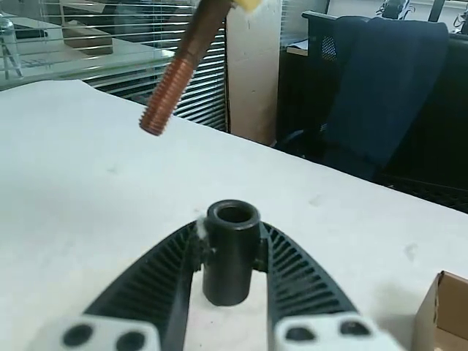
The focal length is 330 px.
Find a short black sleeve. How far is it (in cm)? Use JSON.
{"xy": [232, 256], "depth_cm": 11.7}
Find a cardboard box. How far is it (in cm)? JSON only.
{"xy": [444, 316], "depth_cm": 24.9}
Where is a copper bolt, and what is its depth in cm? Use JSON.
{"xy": [179, 69], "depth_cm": 10.8}
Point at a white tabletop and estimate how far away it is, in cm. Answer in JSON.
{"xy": [81, 176], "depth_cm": 40.4}
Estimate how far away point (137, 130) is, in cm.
54.1
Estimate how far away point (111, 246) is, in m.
0.303
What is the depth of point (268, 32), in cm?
126.6
